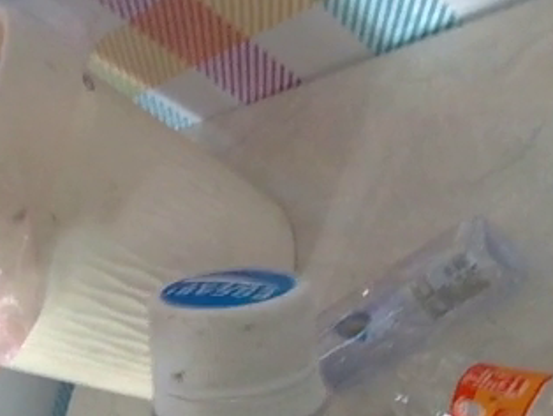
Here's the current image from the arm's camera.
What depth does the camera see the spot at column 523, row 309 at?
I'd estimate 446 millimeters.
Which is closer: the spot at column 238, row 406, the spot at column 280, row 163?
Going with the spot at column 238, row 406.
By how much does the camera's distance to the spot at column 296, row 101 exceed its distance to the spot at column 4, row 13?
By about 239 millimeters.
